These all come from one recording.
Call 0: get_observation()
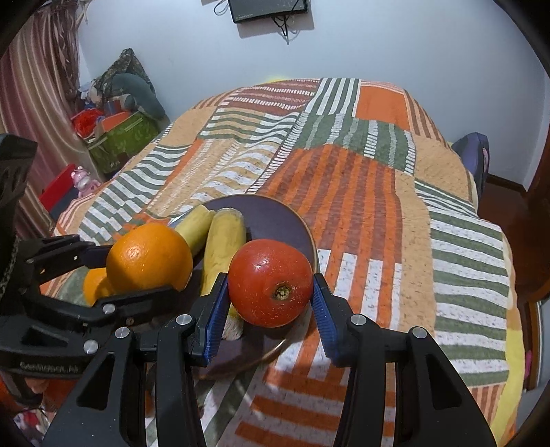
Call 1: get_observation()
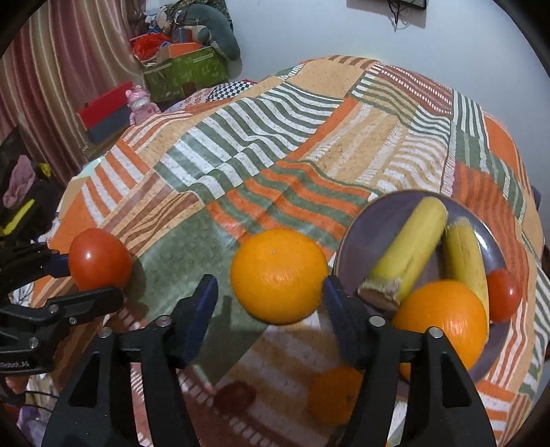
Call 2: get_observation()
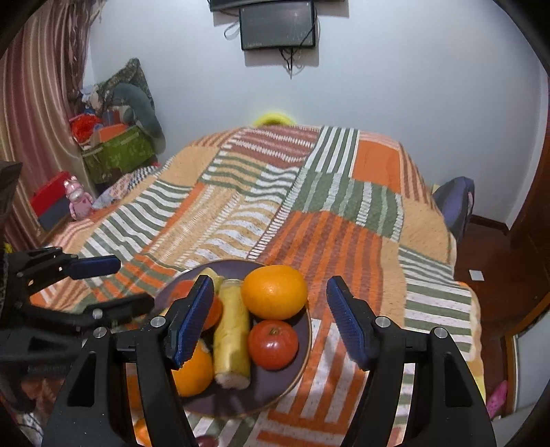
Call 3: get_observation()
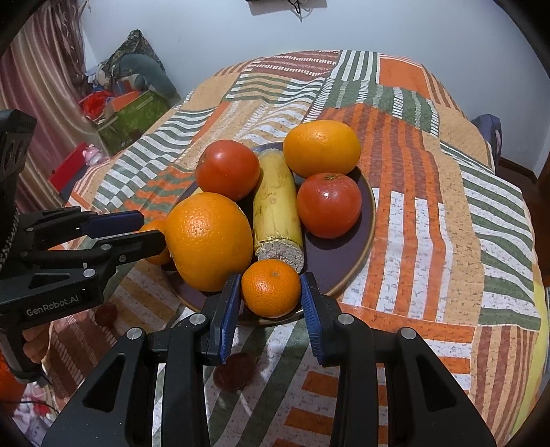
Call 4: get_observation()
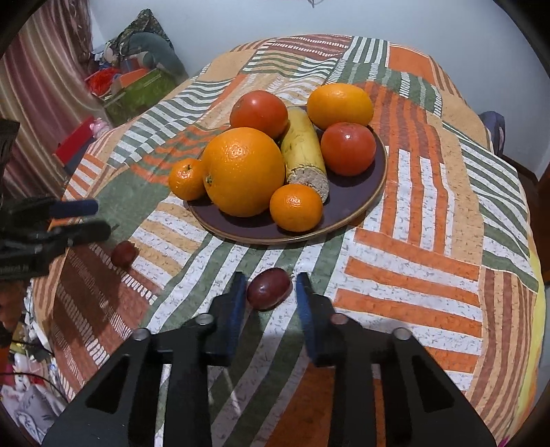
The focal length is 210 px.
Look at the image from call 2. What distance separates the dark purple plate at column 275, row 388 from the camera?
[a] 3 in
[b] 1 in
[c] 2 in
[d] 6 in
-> [d] 6 in
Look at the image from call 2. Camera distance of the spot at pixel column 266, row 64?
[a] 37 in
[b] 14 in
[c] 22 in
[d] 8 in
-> [a] 37 in
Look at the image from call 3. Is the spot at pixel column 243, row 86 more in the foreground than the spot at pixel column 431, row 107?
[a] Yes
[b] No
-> [b] No
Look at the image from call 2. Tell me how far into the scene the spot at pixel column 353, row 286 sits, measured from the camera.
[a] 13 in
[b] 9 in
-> [b] 9 in
